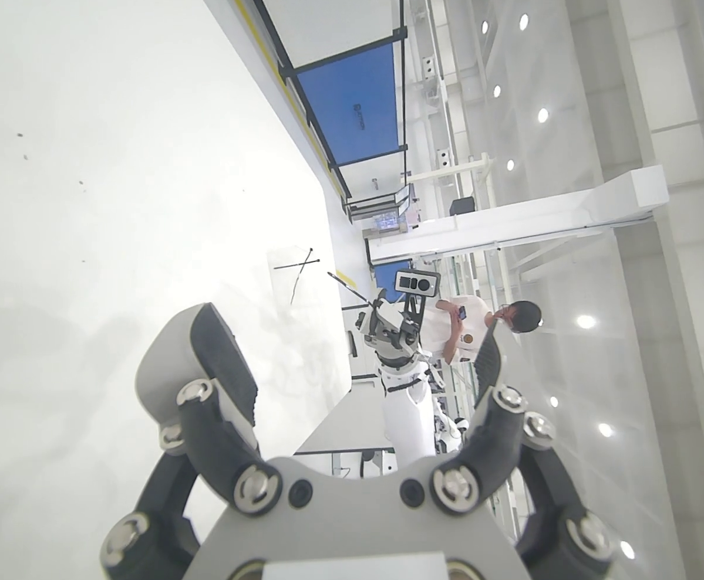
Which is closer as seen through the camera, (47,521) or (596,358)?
(47,521)

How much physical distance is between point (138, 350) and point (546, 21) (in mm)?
5402

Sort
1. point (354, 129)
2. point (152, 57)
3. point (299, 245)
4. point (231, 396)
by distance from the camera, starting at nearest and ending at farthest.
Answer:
1. point (231, 396)
2. point (152, 57)
3. point (299, 245)
4. point (354, 129)

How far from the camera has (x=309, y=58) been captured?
1742mm

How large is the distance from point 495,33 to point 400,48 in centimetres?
395.4

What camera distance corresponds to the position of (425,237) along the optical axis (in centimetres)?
362.9

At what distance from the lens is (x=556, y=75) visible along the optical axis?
3.332 metres

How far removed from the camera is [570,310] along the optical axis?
139.70 inches

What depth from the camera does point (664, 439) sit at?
268.7cm

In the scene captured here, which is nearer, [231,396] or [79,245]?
[231,396]

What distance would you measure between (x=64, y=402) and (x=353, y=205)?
142.45 inches

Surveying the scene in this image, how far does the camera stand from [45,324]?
0.133 metres

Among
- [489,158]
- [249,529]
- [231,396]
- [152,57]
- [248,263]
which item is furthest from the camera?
[489,158]

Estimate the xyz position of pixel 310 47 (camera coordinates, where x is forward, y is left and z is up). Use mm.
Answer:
(1679, 262, 1532)

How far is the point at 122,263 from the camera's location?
17.6 centimetres

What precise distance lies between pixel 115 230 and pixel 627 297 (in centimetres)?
423.7

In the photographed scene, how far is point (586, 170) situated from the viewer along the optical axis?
123.47 inches

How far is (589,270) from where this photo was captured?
327.6 centimetres

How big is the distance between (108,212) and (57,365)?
0.315 feet

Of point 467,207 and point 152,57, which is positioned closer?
point 152,57

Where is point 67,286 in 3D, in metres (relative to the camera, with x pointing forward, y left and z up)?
(0.144, 0.156, 0.002)

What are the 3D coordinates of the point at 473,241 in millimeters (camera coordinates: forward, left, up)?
(3386, -1578, 619)

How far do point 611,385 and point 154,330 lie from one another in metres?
4.543
